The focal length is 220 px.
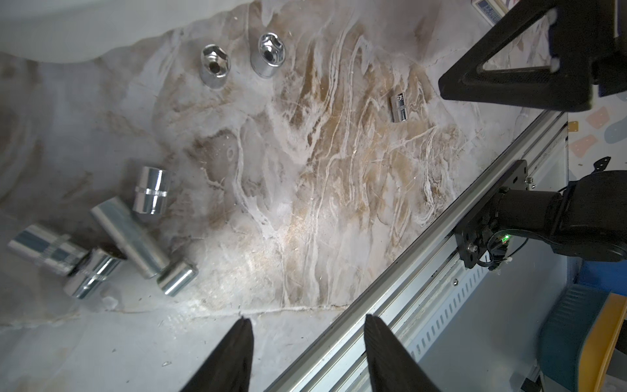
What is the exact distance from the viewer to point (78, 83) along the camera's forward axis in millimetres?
118

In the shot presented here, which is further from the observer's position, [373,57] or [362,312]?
[362,312]

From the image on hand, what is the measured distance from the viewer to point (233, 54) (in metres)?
0.152

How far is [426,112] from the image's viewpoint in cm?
25.1

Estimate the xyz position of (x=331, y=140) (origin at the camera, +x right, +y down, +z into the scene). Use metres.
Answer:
(0.019, -0.052, 0.196)

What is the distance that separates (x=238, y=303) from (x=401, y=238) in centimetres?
18.5

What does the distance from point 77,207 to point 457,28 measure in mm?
386

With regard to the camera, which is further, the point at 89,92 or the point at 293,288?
the point at 293,288

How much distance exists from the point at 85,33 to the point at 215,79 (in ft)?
0.205

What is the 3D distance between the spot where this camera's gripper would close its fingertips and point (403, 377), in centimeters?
4.3

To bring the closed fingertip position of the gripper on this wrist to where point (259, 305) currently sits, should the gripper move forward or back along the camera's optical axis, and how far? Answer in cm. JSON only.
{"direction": "forward", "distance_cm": 8.6}

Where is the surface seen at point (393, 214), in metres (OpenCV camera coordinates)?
(0.093, 0.011, 0.245)

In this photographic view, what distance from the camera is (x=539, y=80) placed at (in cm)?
12.7

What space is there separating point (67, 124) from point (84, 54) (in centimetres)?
3.5

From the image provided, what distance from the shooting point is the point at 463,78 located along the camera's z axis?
0.156 meters

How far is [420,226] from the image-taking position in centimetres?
27.0

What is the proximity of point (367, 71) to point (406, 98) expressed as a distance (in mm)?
56

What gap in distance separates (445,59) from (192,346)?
0.365 metres

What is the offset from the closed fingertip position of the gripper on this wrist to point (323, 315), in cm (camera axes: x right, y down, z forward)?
(1.3, 5.1, 11.9)

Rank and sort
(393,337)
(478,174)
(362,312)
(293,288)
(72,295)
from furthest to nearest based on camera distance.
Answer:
(478,174) > (362,312) > (293,288) > (72,295) > (393,337)

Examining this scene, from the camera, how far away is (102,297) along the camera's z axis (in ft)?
0.436

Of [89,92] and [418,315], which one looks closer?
[89,92]

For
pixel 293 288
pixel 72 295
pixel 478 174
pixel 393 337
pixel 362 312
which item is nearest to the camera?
pixel 393 337

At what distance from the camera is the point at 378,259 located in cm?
24.2

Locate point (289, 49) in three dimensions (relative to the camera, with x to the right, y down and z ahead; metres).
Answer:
(-0.016, -0.112, 0.170)

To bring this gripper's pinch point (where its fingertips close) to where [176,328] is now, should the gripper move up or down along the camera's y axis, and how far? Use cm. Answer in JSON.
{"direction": "down", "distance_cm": 3.1}

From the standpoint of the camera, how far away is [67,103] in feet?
0.385
